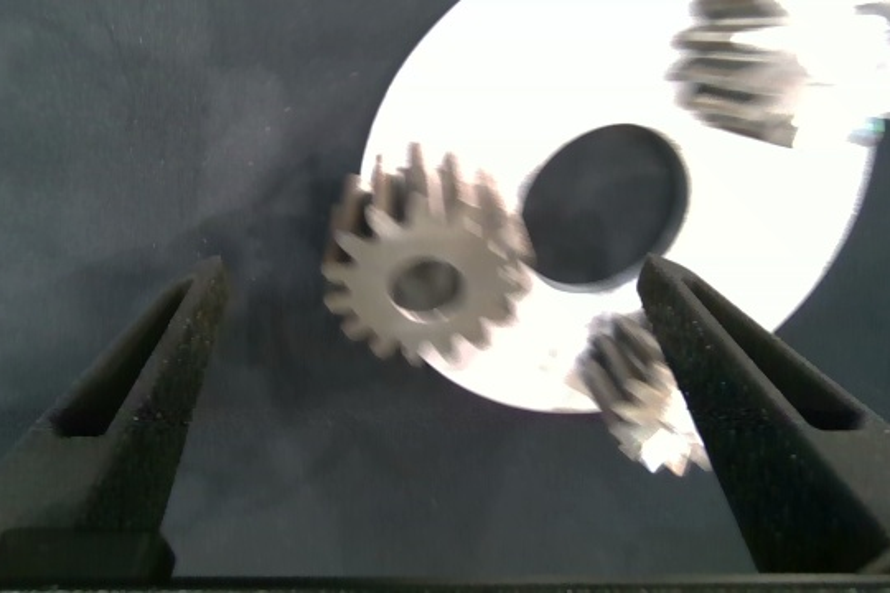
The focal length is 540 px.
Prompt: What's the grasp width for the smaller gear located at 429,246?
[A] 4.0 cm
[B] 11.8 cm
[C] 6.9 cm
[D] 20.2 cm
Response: A

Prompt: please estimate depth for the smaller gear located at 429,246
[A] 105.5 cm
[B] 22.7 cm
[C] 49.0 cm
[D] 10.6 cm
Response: D

